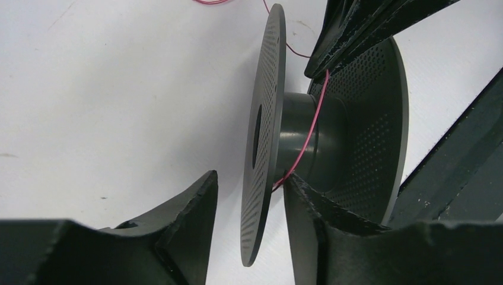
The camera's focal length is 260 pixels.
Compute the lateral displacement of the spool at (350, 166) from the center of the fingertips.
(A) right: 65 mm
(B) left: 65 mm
A

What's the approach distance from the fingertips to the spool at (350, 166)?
18 mm.

